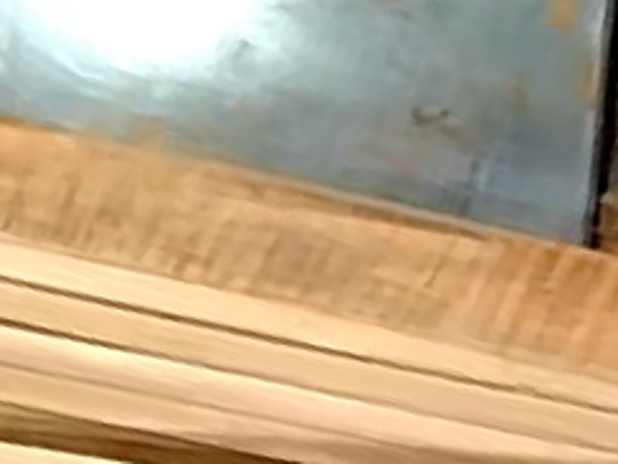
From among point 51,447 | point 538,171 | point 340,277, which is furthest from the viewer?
point 538,171

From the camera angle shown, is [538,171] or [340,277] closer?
[340,277]

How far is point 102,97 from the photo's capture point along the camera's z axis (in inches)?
30.57

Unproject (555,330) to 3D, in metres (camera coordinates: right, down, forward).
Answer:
(0.098, 0.039, 0.573)

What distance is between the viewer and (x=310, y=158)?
76.2cm

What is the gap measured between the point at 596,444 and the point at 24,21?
39.3 centimetres

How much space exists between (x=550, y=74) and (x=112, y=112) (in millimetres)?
231

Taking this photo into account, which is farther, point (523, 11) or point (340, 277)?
point (523, 11)

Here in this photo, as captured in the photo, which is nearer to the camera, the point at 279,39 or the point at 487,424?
the point at 487,424

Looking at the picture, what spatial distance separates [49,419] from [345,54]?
0.249 meters

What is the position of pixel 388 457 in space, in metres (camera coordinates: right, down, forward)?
(0.035, 0.099, 0.638)

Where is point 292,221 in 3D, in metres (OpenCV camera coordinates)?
(-0.007, -0.004, 0.588)

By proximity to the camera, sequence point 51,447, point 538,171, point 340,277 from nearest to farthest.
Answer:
point 340,277
point 51,447
point 538,171

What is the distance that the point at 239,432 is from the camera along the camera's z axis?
2.144ft

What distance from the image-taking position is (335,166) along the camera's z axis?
75.9cm

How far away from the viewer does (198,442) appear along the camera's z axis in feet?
2.146

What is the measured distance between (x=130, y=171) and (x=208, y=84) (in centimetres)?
18.0

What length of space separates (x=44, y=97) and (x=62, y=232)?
0.185 meters

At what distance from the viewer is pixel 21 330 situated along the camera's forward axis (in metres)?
0.684

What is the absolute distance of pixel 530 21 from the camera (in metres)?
0.774

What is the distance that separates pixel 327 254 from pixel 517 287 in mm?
77

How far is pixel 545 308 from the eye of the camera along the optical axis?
57.4 centimetres

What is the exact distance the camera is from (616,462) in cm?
63.0
